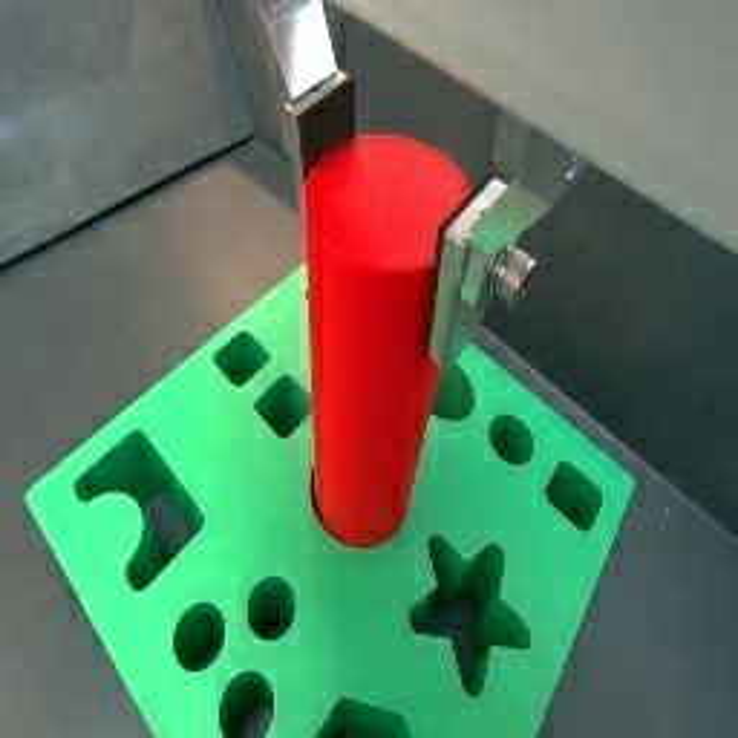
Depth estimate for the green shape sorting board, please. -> about 0.26 metres
